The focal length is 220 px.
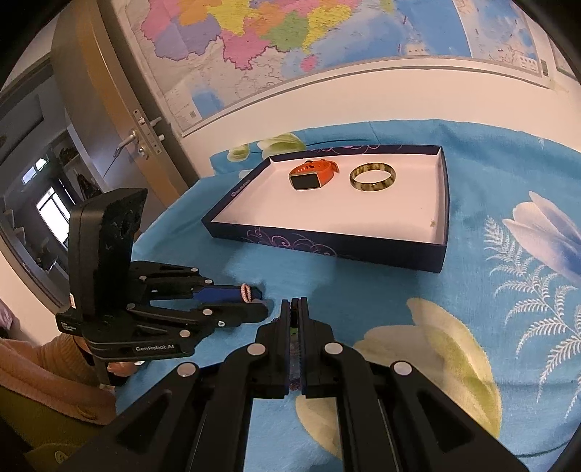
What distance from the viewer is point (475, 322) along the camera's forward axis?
0.360ft

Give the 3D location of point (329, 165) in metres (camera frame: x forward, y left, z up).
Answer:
(0.297, -0.054, 0.122)

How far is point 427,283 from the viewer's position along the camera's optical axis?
14.8cm

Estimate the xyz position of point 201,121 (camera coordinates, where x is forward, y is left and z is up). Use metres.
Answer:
(0.517, 0.257, 0.368)

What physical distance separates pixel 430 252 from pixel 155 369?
0.275 metres

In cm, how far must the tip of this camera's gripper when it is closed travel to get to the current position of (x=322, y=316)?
4.6

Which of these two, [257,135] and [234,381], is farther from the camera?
[257,135]

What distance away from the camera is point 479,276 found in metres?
0.129

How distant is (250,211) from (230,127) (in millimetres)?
323

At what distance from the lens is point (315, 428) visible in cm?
10.7

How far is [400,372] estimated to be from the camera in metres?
0.061

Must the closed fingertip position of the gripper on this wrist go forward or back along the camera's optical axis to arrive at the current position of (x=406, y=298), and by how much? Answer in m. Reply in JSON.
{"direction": "forward", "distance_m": 0.019}

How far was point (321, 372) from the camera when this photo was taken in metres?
0.070

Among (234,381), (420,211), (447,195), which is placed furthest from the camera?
(420,211)

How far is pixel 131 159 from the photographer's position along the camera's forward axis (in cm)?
58.9

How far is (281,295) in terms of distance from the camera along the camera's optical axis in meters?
0.196

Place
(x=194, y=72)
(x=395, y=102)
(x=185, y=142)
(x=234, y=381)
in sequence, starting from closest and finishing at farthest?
(x=234, y=381) → (x=395, y=102) → (x=194, y=72) → (x=185, y=142)

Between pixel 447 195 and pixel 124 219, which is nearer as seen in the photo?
pixel 124 219

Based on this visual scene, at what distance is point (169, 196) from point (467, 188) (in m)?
0.775

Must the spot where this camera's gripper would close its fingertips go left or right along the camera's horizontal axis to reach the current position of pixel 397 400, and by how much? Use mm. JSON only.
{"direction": "right", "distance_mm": 32}

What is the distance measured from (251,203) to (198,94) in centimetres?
40.0

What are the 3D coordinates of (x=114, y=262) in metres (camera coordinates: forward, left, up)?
(0.120, 0.124, -0.008)

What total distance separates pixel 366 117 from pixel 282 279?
12.46 inches

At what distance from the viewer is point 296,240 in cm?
21.5

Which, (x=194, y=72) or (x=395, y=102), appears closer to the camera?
(x=395, y=102)

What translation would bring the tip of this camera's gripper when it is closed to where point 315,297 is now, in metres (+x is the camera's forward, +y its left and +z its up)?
(0.053, -0.018, -0.002)

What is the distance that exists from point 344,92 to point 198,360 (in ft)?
1.431
